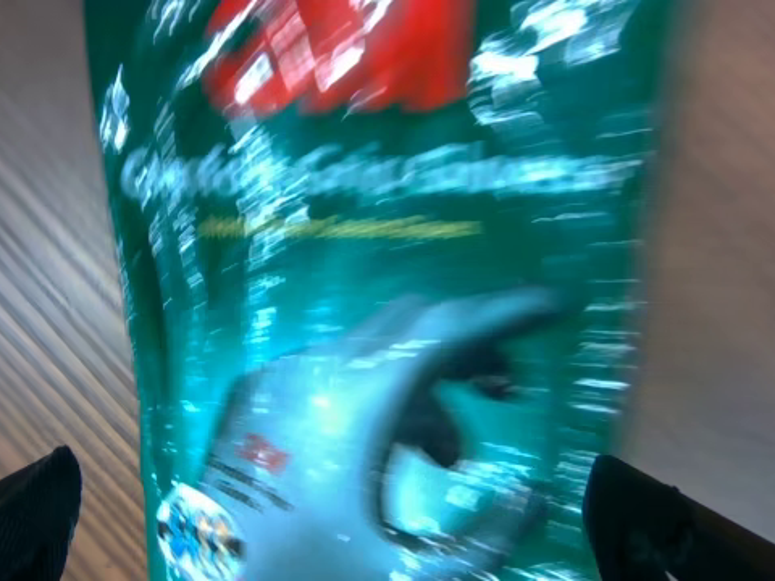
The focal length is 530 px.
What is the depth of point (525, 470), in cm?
12.6
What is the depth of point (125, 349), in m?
0.17
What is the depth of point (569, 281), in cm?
11.9
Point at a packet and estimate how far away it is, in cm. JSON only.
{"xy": [378, 154], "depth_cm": 12.0}
